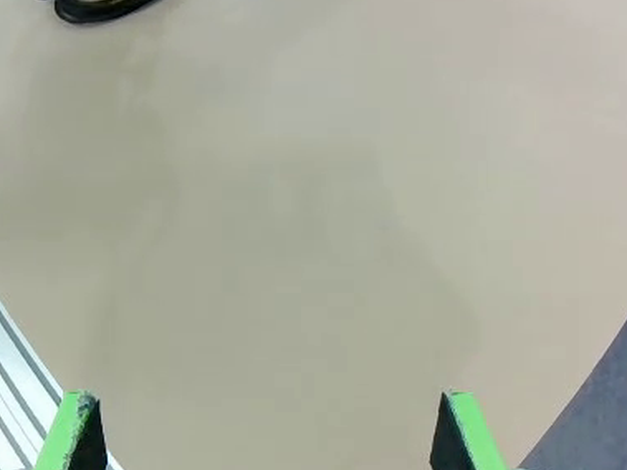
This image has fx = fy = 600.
[request] What's the distance from my viewpoint to the spot at (421, 58) in mm? No need to be exact.
[reply] 425 mm
[request] What's the distance from my viewpoint to the spot at (533, 330) in mm? No need to be exact.
[reply] 319 mm
[request] What's the distance from my viewpoint to the spot at (113, 414) in mm? No need to be exact.
[reply] 328 mm
[request] What's the distance from my viewpoint to the spot at (118, 262) in mm? No need to be exact.
[reply] 379 mm
[request] What's the distance from my viewpoint to the spot at (563, 191) in mm? No need to be exact.
[reply] 358 mm
[request] What's the distance from my viewpoint to the spot at (374, 278) in mm? No need to be exact.
[reply] 347 mm
[request] What distance is there between the spot at (533, 330) and the spot at (113, 414) in mm? No need to be exact.
[reply] 248 mm
